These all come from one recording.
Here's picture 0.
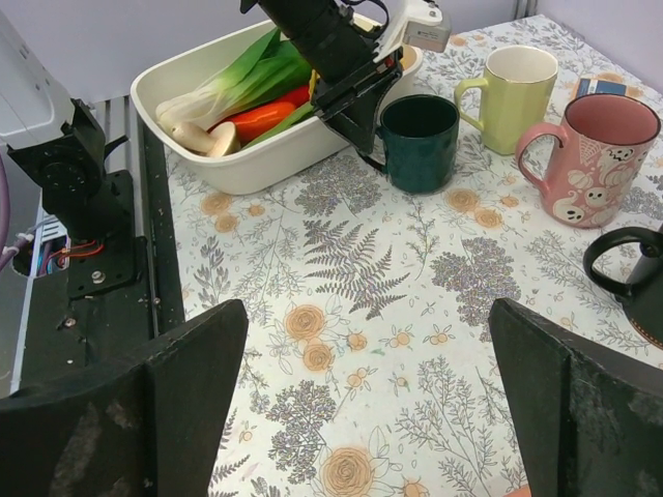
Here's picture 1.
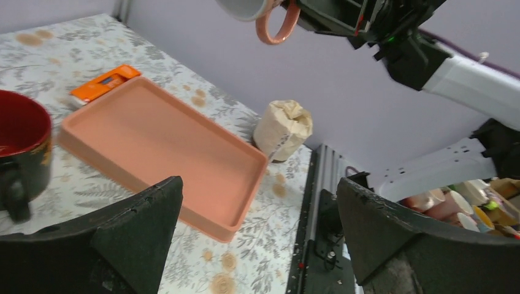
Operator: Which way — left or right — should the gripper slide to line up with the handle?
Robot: left
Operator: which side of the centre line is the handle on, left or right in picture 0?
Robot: right
